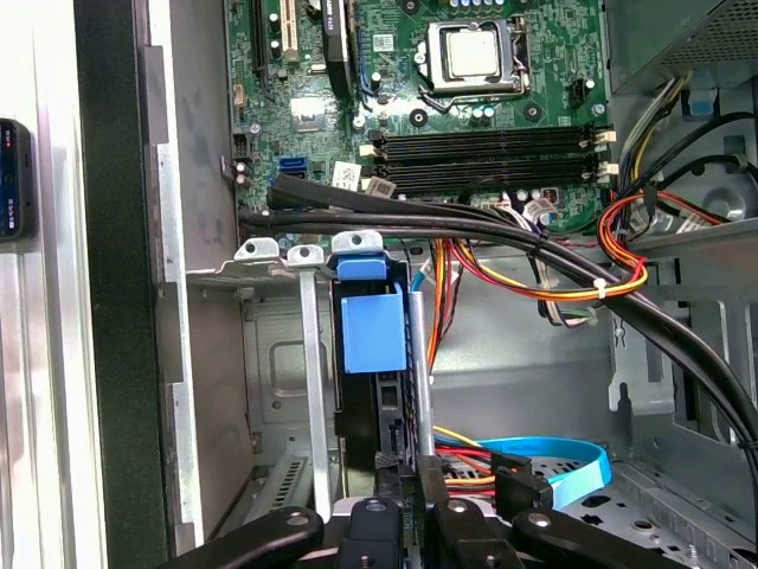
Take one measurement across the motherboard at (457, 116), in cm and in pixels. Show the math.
Real size ≈ 24.6 cm
Endpoints: (231, 116), (605, 116)
Size in pixels = 605 − 231 = 374 px
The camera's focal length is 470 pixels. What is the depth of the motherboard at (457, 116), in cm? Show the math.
Distance = focal length × real size ÷ size in pixels = 470 × 24.6 ÷ 374 = 30.9 cm
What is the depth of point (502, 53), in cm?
30.3
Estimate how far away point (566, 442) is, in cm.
19.0
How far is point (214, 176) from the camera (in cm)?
26.8
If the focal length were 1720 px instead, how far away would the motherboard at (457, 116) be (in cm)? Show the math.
Distance = focal length × real size ÷ size in pixels = 1720 × 24.6 ÷ 374 = 113.1 cm
